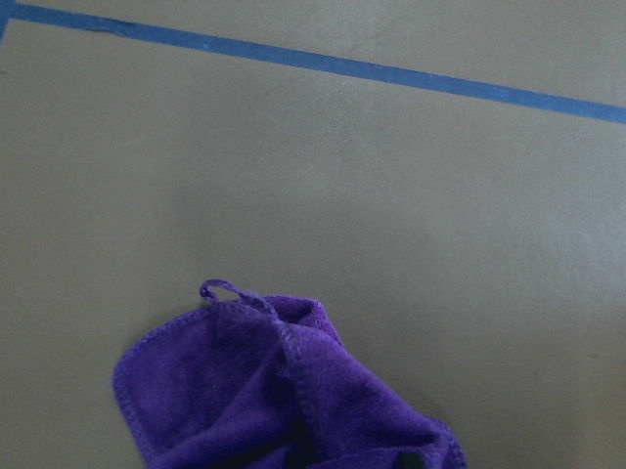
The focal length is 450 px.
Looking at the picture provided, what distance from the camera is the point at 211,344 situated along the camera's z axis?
8.28 inches

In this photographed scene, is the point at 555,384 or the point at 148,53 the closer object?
the point at 555,384

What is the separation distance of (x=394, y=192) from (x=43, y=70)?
196 mm

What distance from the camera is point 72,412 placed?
8.07 inches

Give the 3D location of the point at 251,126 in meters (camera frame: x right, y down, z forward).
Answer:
(-0.033, -0.056, 0.240)

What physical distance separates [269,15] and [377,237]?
139 mm

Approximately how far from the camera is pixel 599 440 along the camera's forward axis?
0.721 feet

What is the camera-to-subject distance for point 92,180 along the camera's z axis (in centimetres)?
22.8

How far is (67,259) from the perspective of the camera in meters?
0.219

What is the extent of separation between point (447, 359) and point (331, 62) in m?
0.169

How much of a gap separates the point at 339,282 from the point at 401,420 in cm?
7.0

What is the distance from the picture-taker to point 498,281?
23.2cm

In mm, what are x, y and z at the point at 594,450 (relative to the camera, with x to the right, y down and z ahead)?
(136, 106, 219)

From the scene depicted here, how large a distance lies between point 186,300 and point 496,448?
0.165 m

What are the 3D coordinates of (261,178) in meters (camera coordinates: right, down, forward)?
(-0.027, -0.028, 0.234)

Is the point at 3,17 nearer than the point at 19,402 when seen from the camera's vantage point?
No

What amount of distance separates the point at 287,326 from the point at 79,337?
3.90 inches

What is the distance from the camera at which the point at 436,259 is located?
232 mm

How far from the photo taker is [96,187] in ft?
0.745

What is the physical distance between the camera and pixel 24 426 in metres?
0.202

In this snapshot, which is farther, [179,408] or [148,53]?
[148,53]
